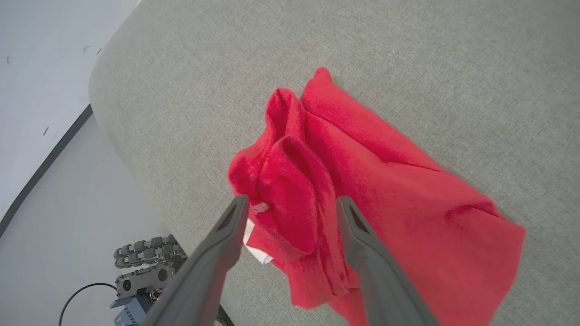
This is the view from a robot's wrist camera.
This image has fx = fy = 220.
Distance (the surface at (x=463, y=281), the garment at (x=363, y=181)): 8.6 cm
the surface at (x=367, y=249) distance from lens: 7.9 cm
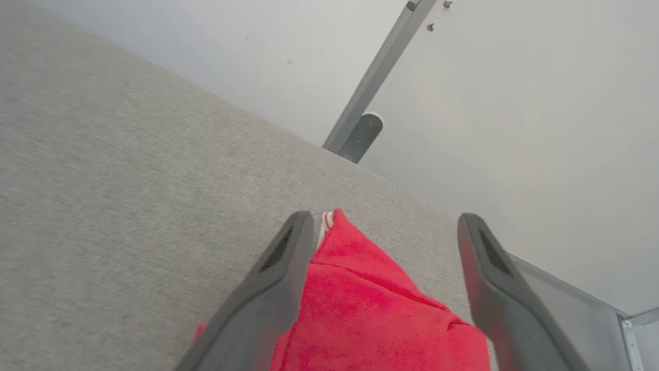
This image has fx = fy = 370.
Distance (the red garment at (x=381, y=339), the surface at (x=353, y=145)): 38.1 cm
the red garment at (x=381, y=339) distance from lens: 29.5 cm
